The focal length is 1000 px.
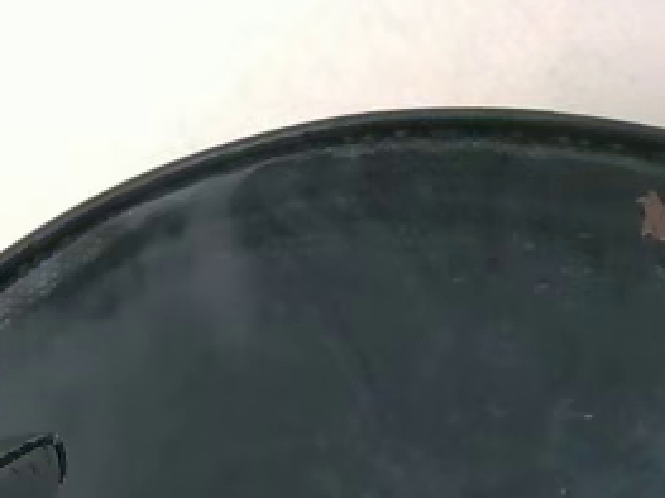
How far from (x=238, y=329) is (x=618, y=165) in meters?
0.054

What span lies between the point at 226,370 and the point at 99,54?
95 mm

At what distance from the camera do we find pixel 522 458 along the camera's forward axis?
111 mm

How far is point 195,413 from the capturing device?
120 mm

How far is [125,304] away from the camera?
13.3cm

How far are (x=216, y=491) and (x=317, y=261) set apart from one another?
0.036m

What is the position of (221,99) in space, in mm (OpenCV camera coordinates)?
(-20, -26, 182)

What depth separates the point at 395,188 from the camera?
0.138 metres

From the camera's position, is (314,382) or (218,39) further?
(218,39)

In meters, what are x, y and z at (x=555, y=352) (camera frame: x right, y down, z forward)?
(0.027, 0.013, 0.120)

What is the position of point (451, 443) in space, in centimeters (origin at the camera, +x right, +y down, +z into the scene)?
(1.4, 2.3, 11.3)

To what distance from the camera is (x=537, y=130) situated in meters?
0.140

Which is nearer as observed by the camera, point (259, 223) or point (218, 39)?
point (259, 223)

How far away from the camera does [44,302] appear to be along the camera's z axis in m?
0.135

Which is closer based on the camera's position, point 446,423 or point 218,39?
point 446,423

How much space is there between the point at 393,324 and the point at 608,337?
0.026 metres

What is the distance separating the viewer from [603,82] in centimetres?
16.9

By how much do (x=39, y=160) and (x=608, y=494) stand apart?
0.117m

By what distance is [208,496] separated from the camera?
0.366 feet

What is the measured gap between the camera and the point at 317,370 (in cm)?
12.3

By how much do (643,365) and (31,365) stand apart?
0.076 m
